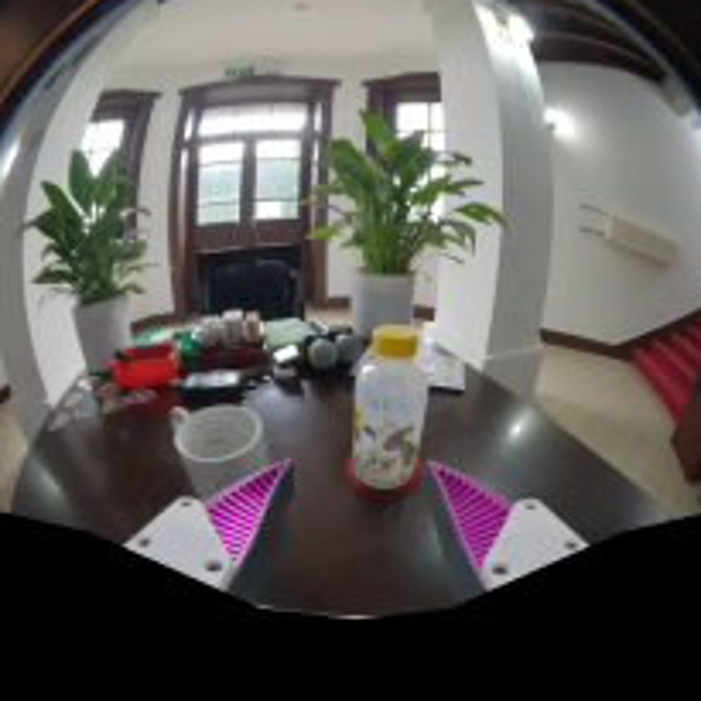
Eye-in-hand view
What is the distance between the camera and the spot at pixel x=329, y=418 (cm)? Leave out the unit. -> 46.7
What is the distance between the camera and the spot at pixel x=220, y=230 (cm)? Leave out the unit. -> 352.3
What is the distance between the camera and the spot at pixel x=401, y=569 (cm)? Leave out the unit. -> 22.4
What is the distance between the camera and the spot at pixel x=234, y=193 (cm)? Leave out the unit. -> 338.5
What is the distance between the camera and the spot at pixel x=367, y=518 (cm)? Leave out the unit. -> 28.7
